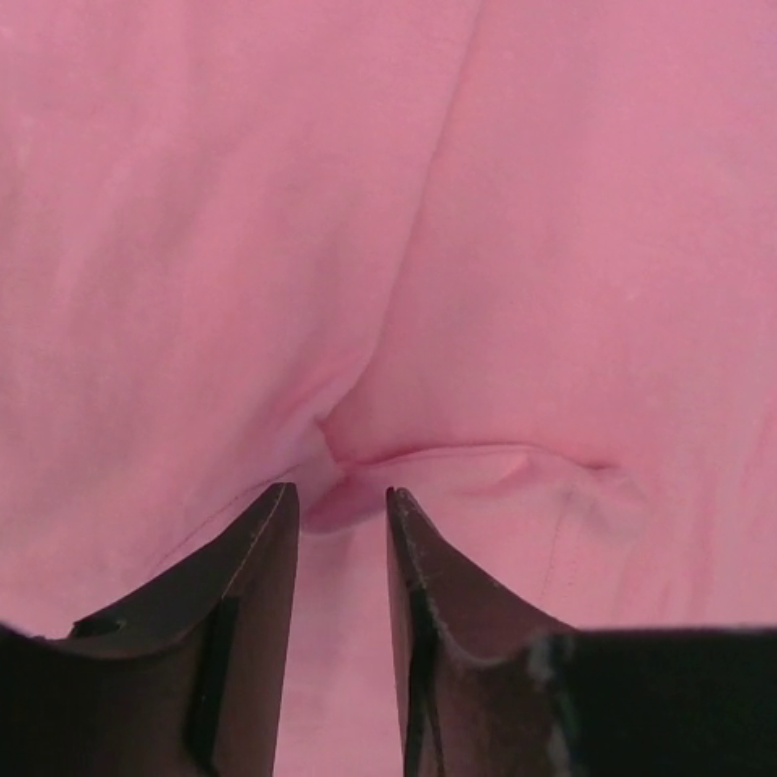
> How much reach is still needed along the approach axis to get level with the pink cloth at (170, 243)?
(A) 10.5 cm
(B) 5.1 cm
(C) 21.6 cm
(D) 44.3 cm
B
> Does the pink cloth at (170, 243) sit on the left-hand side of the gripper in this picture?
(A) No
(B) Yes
B
